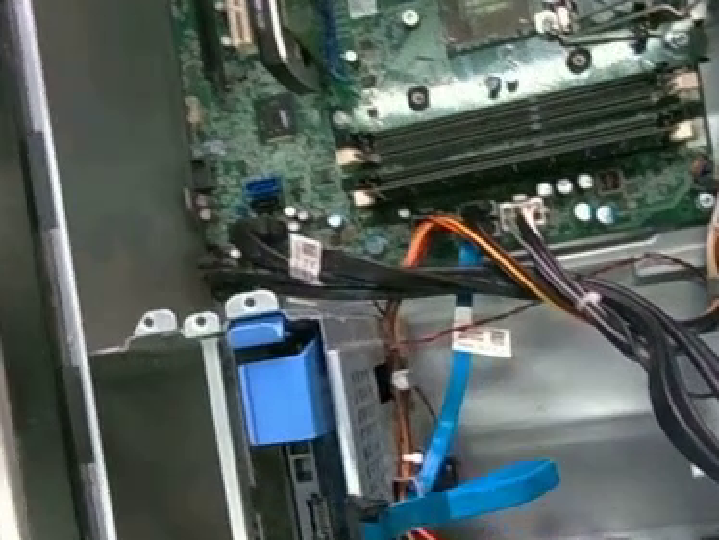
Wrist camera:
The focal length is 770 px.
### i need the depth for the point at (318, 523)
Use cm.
That's 23.7 cm.

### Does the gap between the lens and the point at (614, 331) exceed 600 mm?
No

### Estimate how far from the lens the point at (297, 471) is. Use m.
Roughly 0.239 m.

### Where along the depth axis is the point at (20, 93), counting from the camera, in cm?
The depth is 25.1 cm.

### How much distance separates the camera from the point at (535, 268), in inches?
The camera is 12.4 in from the point at (535, 268).

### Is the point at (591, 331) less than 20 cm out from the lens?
No

